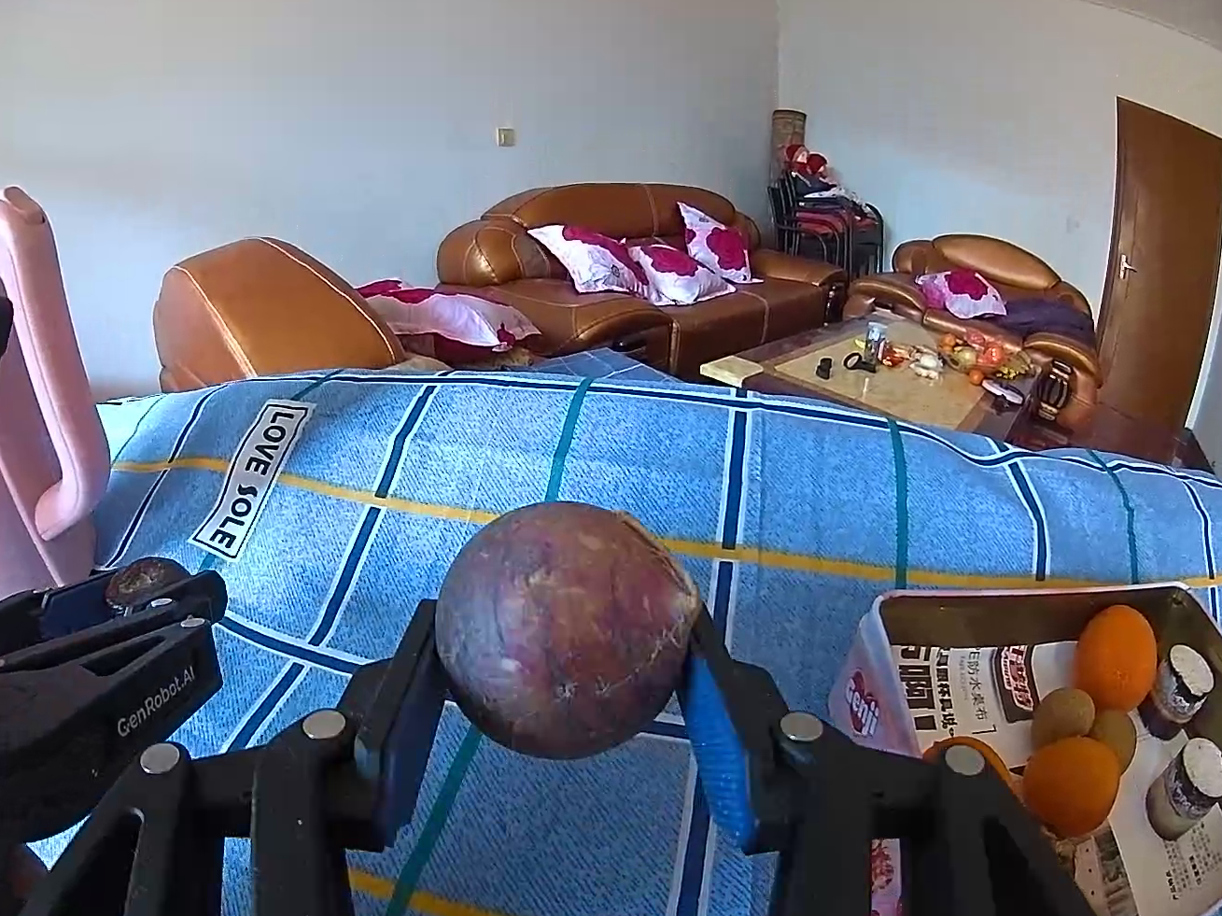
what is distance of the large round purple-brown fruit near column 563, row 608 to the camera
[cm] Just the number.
9.3
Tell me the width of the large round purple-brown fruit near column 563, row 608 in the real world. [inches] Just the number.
1.8
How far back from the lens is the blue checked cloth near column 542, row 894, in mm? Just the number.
128
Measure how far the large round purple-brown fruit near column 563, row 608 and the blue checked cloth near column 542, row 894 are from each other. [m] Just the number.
0.102
